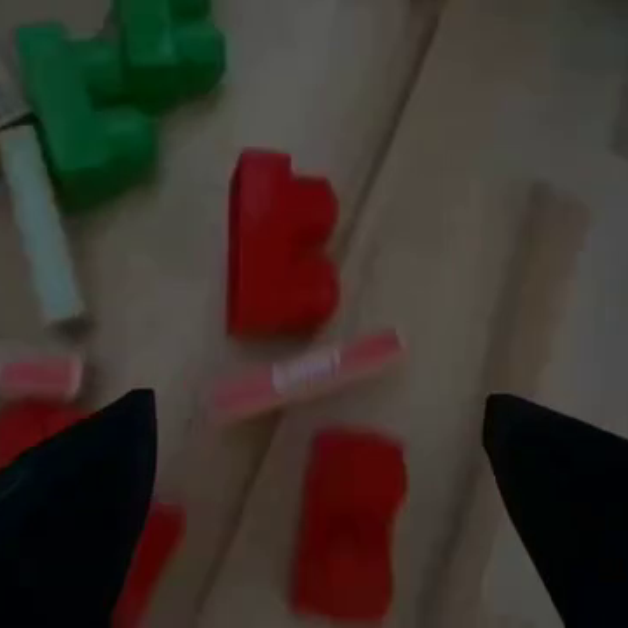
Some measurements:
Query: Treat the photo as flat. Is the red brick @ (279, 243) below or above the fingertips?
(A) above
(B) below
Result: (A) above
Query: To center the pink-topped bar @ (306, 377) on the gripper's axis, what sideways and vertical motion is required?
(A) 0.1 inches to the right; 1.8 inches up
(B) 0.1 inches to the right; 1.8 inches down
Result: (B) 0.1 inches to the right; 1.8 inches down
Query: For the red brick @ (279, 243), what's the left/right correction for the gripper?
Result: 0.4 inches to the left
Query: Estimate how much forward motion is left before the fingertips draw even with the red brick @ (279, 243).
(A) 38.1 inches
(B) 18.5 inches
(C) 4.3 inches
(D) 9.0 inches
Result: (C) 4.3 inches
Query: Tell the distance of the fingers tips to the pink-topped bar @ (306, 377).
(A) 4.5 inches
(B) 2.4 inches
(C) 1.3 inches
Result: (A) 4.5 inches
